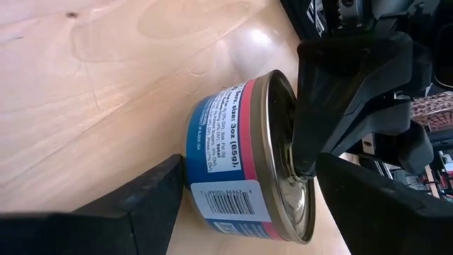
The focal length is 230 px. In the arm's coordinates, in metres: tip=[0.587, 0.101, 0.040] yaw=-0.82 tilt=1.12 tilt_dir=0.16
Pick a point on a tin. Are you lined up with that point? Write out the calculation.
Tin: at (253, 199)
Where the gripper would land if it went straight down: (248, 166)
Gap right in the image: about -0.006 m (measured in the arm's xy plane; from this camera angle, the point appears right of the landing spot)
Gap up in the image: about -0.016 m
Image right, in the arm's axes = (cos(yaw), sin(yaw)) = (cos(-0.82), sin(-0.82)) = (0.682, -0.731)
Image up, in the arm's axes = (-sin(yaw), cos(yaw)) = (0.731, 0.682)
Move = gap right * image right + gap up * image up = -0.006 * (0.682, -0.731) + (-0.016) * (0.731, 0.682) = (-0.016, -0.007) m
Goal = tip + move = (0.587, 0.101) + (-0.016, -0.007) = (0.571, 0.094) m
Length of the move = sqrt((-0.016)^2 + (-0.007)^2) = 0.017 m
Lined up (within 0.02 m)? 0.017 < 0.02, so yes
